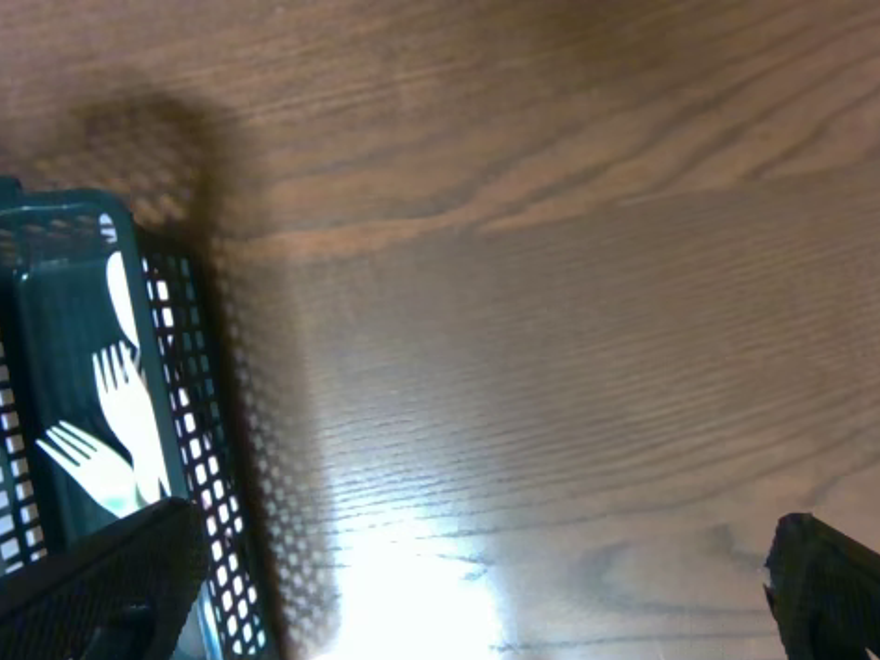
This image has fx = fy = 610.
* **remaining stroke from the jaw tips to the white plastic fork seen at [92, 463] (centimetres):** 18.4
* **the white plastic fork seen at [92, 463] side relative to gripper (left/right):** left
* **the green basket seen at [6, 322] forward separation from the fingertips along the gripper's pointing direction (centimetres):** 21.1
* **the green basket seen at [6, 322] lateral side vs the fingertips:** left
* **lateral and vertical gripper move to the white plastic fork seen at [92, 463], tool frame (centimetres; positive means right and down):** (-20.6, 12.2)
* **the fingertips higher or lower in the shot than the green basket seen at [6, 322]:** lower
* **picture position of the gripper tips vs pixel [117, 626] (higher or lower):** higher
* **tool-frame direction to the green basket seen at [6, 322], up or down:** down
